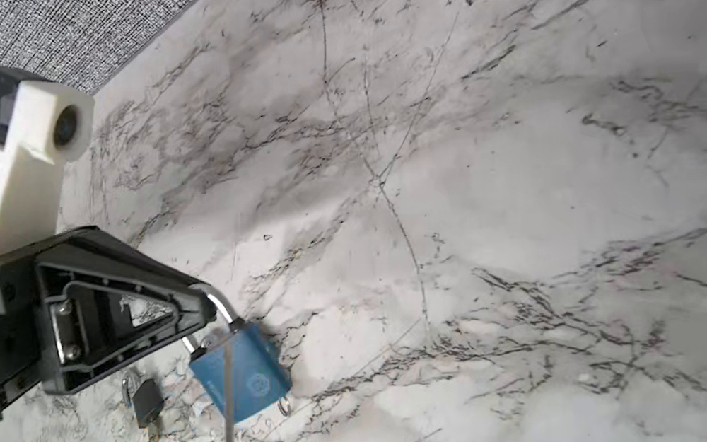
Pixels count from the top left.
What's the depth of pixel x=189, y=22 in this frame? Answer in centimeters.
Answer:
50.6 cm
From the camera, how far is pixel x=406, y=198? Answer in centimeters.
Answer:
30.7 cm
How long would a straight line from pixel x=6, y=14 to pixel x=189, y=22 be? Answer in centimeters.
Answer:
26.5 cm
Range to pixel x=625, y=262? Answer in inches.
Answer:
9.5 in
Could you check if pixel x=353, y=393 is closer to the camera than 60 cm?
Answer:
Yes
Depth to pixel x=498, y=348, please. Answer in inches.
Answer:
10.2 in
